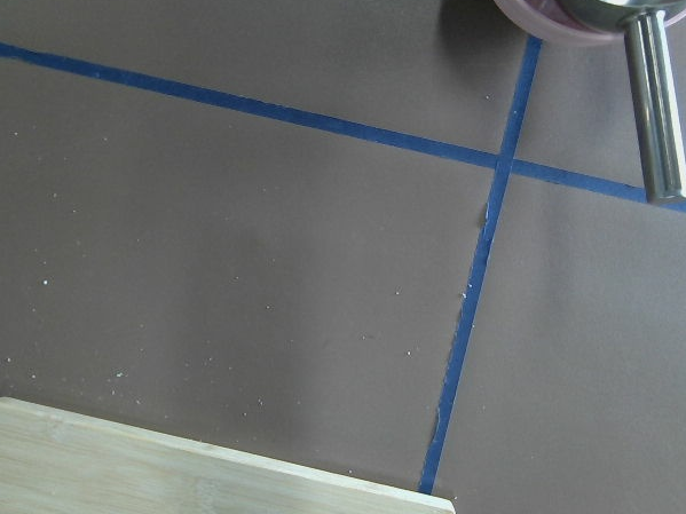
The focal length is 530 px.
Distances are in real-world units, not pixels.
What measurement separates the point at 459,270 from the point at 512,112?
114 millimetres

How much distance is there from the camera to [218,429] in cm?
37.9

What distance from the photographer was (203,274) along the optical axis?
37.4 cm

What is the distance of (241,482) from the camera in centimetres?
36.5

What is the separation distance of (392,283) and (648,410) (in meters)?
0.203

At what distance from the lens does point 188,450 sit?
1.198 ft

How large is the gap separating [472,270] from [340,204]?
10.3 centimetres

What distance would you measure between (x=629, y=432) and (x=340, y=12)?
14.03 inches

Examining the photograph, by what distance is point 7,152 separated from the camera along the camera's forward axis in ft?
1.225

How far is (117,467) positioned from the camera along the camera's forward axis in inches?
14.42

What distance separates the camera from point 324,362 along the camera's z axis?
375 millimetres

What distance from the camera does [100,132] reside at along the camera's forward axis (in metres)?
0.371

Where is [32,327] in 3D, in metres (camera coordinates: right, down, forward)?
(-0.221, 0.051, 0.379)

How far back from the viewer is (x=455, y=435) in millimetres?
375

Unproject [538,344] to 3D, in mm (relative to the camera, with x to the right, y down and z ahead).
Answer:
(137, 61, 370)

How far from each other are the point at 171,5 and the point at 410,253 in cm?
23.8

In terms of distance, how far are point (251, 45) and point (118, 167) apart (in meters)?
0.126

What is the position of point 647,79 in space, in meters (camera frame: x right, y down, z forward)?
(0.149, -0.087, 0.257)
